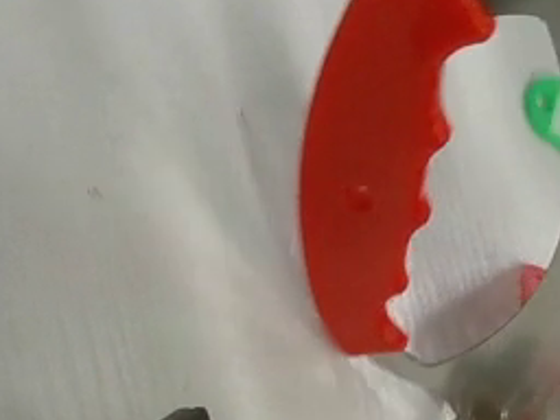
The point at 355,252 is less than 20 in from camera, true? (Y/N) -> Y
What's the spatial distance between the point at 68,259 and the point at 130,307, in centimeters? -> Just about 1.7 cm.
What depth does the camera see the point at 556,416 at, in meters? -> It's roughly 0.188 m from the lens.
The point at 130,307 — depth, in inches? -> I'd estimate 7.8 in.
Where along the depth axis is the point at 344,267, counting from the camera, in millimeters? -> The camera is 183 mm from the point at 344,267.
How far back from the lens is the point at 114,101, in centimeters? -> I'd say 20.7 cm.
